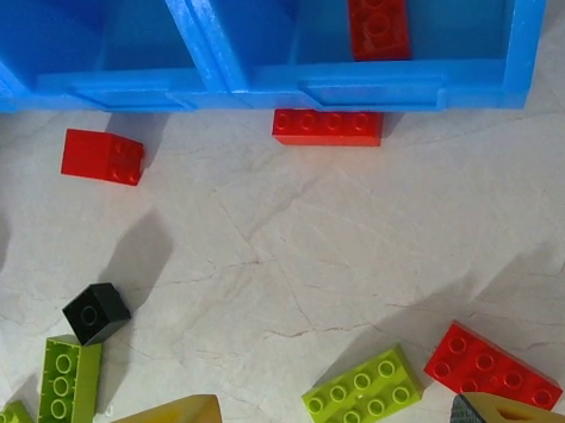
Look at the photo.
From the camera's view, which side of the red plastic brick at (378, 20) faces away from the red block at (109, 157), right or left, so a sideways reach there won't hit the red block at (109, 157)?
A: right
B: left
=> A
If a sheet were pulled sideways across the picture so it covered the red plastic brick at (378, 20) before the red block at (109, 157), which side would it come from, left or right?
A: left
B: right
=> B
